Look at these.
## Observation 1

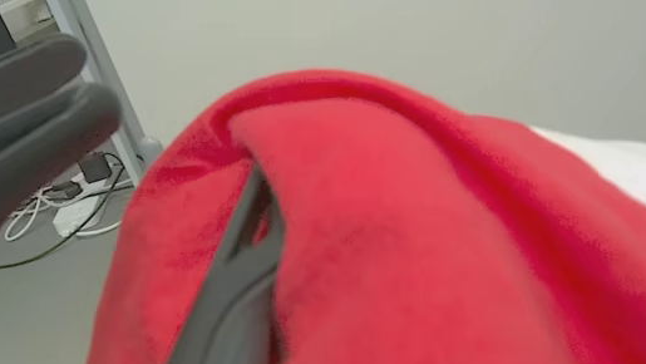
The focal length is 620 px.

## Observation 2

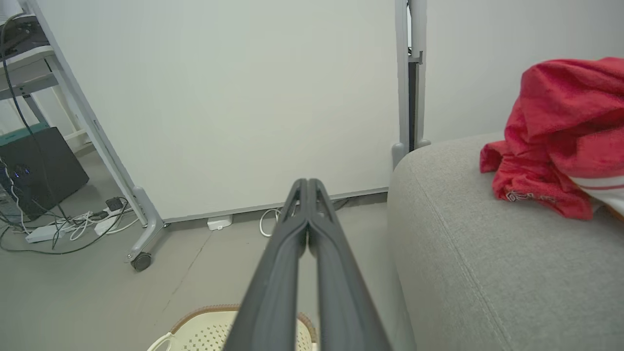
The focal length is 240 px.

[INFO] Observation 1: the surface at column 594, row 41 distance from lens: 64.8 cm
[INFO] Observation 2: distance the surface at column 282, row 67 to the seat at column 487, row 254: 63.4 cm
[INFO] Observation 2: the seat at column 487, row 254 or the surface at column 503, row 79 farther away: The surface at column 503, row 79
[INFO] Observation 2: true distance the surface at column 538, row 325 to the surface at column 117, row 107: 104.0 cm
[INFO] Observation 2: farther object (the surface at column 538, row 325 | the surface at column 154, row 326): The surface at column 154, row 326
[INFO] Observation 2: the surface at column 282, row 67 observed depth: 67.3 cm
